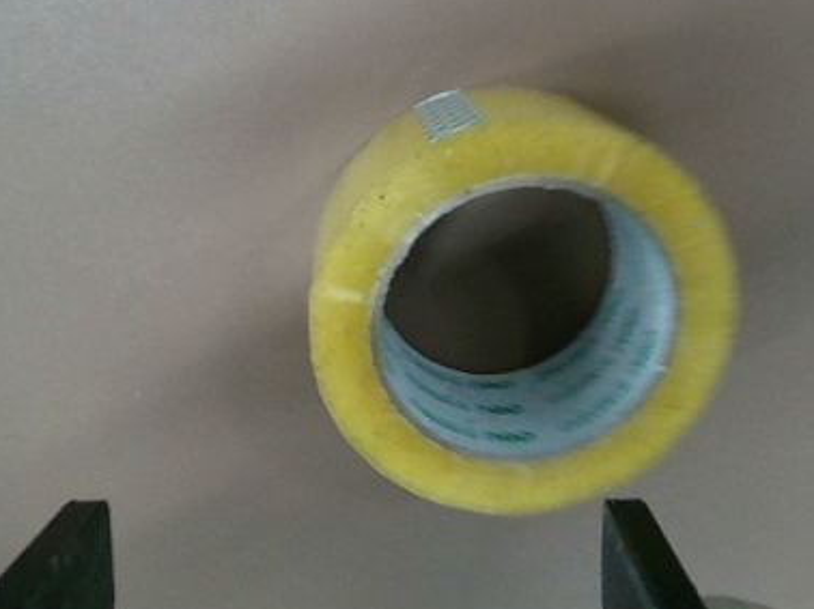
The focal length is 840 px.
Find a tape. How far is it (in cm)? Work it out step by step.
Position in the image: (545, 435)
Edge pixels: (420, 495), (607, 122)
Apparent size = sqrt((607 - 420)**2 + (495 - 122)**2) = 417 px
Actual size ~ 10.6 cm
Distance from the camera = focal length * actual size / apparent size = 840 * 10.6 / 417 = 21.4 cm
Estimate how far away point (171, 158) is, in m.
0.242
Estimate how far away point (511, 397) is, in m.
0.254
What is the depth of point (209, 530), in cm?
27.7
